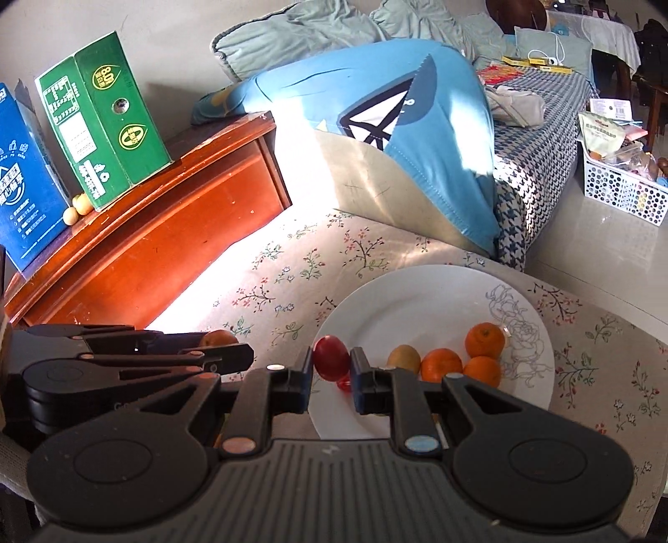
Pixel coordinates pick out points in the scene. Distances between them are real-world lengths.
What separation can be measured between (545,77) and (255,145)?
122.5cm

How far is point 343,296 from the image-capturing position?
1.059 ft

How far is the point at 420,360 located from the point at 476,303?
3.19 inches

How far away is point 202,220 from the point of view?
41.0cm

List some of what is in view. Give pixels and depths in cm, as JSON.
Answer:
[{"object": "plate", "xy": [418, 300], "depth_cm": 28.2}, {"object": "red fruit", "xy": [330, 361], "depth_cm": 13.1}]

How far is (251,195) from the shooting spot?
451 millimetres

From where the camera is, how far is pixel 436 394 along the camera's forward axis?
0.085 meters

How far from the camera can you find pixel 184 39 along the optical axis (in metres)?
0.543

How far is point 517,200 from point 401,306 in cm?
26.3

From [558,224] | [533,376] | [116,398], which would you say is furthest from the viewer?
[558,224]

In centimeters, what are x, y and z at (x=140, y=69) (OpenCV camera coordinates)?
(-45.2, -50.6, 51.3)

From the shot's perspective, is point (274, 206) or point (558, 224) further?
point (558, 224)

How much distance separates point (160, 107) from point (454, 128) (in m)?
0.689

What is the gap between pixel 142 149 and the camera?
0.295 metres

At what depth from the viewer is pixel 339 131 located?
32.6 cm

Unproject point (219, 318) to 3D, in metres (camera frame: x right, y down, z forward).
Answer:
(-0.133, 0.046, 0.359)

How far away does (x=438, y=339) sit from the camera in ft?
0.819

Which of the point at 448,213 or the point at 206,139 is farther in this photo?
the point at 206,139
